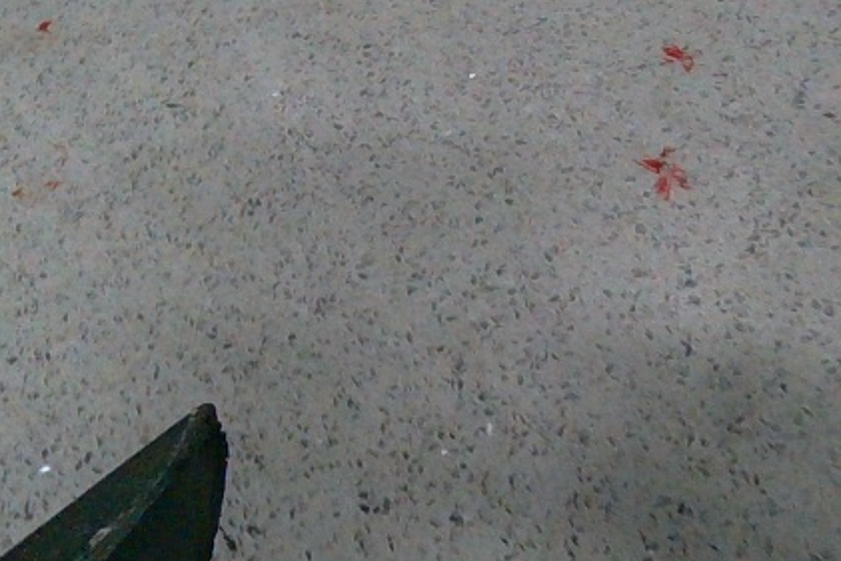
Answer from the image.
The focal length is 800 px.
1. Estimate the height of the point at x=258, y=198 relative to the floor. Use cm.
0.0
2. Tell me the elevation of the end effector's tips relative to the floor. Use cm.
9.1
